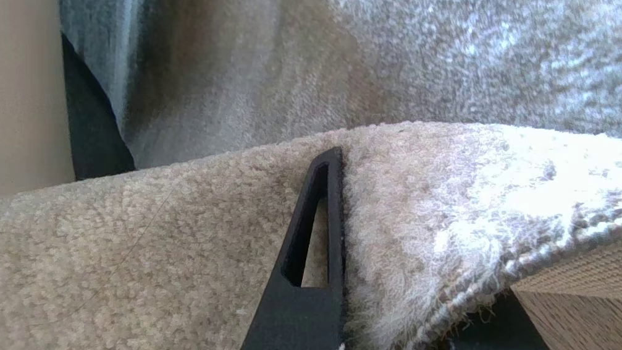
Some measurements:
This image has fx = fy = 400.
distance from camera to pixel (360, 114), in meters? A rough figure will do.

0.29

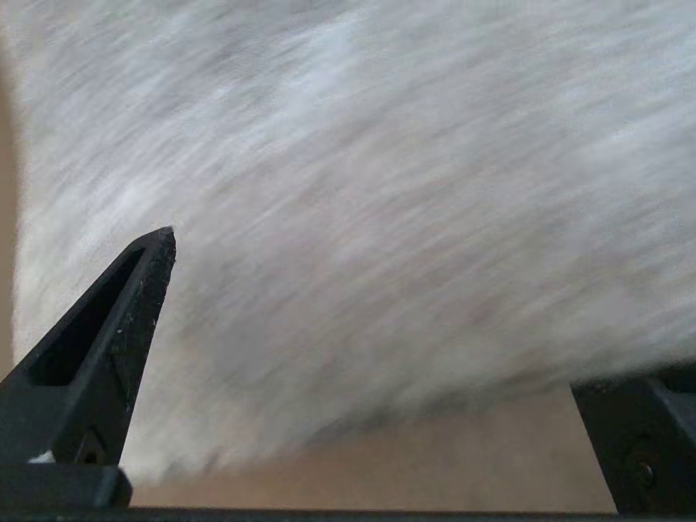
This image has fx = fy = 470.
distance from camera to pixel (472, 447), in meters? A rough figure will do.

0.21

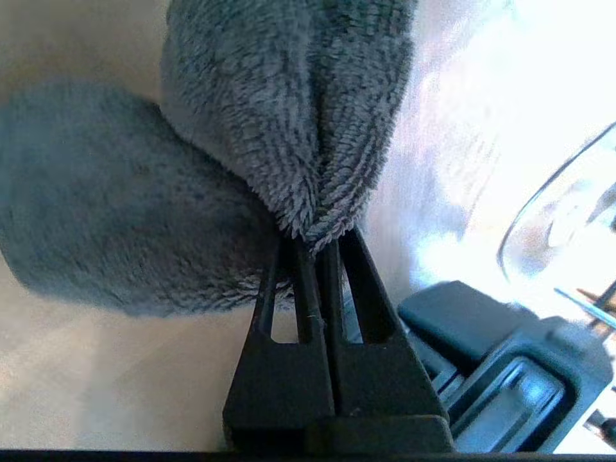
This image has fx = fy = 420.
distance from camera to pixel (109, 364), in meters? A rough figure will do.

0.28

